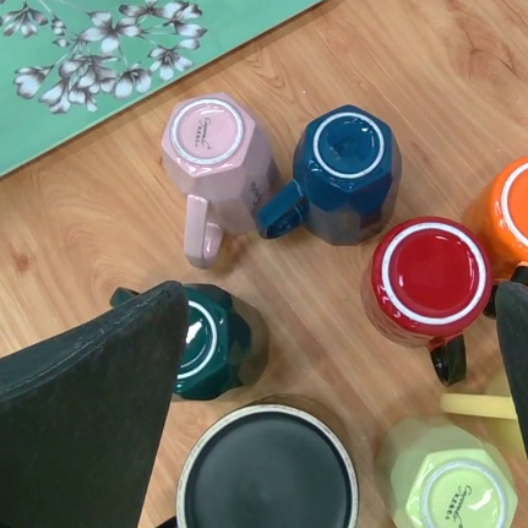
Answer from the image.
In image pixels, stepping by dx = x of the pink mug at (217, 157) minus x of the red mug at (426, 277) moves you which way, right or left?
left
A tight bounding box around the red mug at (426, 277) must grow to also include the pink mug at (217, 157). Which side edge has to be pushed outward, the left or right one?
left
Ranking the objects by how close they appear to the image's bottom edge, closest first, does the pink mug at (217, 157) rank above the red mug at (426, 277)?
no
